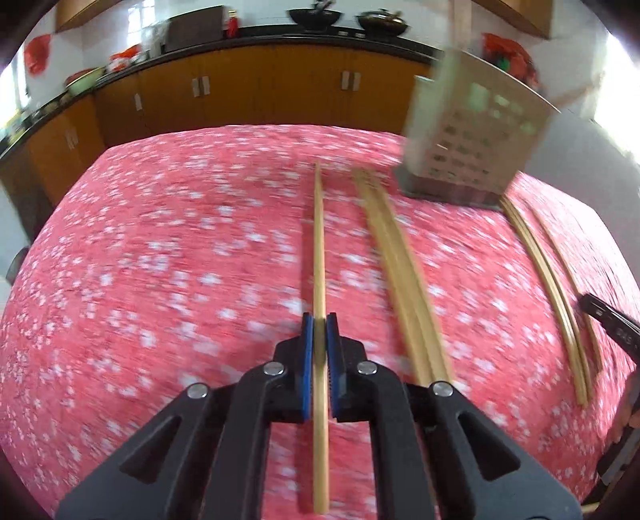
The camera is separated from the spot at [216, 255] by 15.5 cm.
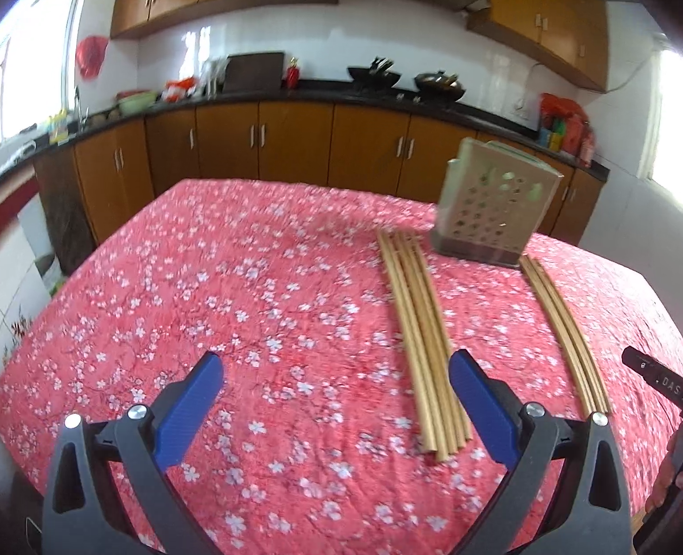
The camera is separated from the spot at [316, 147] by 128.7 cm.
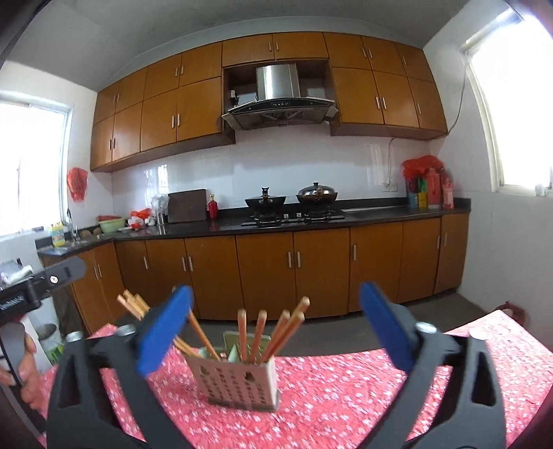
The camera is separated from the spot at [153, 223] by 191.9 cm.
